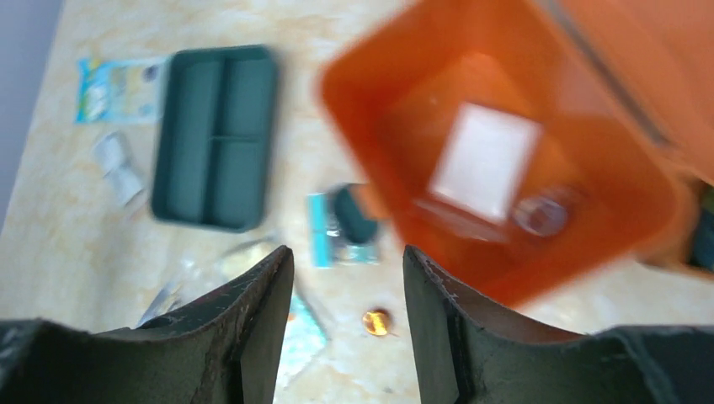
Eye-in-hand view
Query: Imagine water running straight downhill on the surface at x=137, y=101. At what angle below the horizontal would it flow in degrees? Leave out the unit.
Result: 1
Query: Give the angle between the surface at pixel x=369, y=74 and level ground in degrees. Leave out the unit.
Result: 90
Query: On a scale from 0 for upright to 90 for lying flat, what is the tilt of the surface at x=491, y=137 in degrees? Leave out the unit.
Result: 88
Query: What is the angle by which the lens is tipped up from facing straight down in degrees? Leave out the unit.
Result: 19
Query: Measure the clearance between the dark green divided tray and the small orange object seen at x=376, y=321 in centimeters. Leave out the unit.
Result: 15
